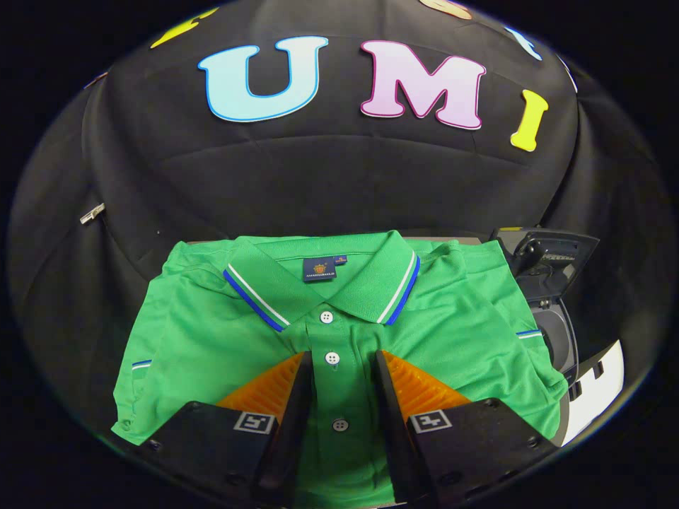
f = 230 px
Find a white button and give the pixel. (332, 358)
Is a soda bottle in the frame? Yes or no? no
